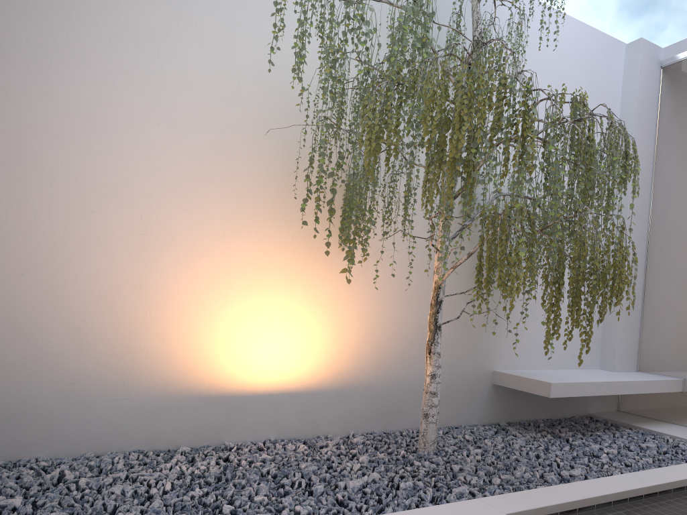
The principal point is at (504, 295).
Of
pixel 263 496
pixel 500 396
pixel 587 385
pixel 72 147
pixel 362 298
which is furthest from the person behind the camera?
pixel 500 396

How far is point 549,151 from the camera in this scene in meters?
2.80

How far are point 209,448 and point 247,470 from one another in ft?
1.56

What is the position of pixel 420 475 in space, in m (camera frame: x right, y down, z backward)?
(-0.41, 0.93, -2.91)

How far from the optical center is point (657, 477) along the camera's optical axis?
3077 millimetres

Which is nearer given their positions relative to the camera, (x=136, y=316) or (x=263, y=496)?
(x=263, y=496)

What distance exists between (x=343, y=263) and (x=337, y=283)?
0.44 feet

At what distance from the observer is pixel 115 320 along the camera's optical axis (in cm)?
295

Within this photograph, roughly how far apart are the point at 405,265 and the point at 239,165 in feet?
3.96

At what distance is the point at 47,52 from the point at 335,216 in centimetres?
160

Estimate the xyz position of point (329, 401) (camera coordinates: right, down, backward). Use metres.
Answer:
(-1.10, 0.68, -3.63)

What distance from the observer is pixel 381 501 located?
2.52 meters

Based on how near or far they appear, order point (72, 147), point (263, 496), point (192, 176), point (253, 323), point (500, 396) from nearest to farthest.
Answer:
point (263, 496) → point (72, 147) → point (192, 176) → point (253, 323) → point (500, 396)

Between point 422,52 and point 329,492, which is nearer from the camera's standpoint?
point 329,492

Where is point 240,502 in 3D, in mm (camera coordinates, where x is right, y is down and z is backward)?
(-1073, 862, -2347)

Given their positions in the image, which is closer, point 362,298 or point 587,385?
point 362,298

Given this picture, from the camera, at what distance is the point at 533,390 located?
13.0ft

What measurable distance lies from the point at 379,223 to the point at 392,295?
0.50 metres

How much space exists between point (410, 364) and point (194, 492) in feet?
5.61

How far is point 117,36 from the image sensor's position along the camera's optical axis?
2.92 metres

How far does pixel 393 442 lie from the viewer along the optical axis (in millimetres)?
3595

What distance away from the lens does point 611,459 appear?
3509mm

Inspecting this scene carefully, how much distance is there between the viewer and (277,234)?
341 cm
